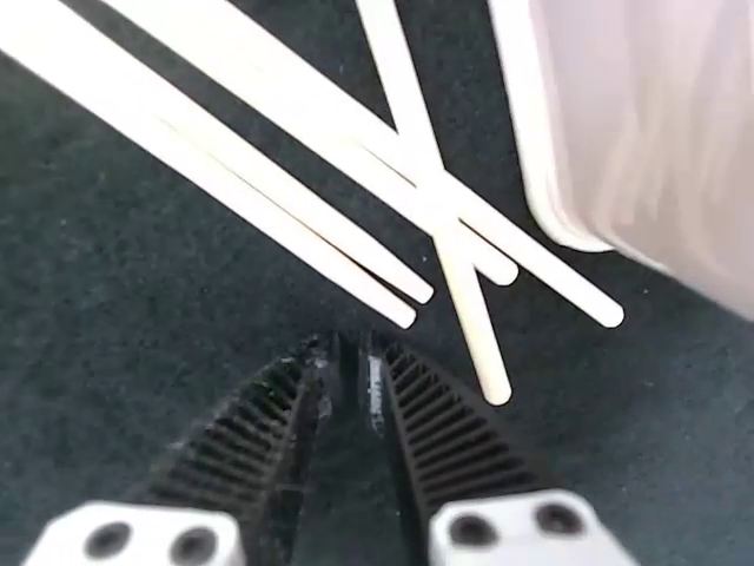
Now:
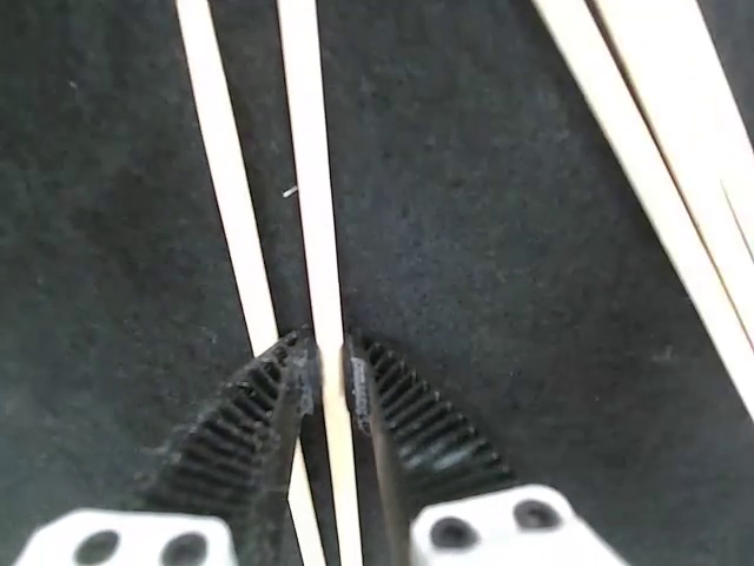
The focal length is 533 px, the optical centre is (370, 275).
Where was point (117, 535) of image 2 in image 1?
on the gripper
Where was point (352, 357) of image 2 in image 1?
moved
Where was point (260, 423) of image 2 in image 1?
on the gripper
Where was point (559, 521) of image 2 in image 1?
on the gripper
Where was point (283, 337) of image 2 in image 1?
moved
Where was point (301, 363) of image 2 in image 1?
moved
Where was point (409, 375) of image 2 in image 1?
on the gripper
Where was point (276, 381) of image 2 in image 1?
on the gripper
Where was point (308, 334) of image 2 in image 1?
moved
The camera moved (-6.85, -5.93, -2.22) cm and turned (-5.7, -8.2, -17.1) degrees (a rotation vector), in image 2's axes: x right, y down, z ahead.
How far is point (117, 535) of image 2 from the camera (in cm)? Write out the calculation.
Match in image 1: it moves with the camera, so can't triangulate
Depth ≈ 7.3 cm
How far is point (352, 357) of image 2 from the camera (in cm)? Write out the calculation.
Match in image 1: it moved, so can't triangulate
Depth ≈ 11.2 cm
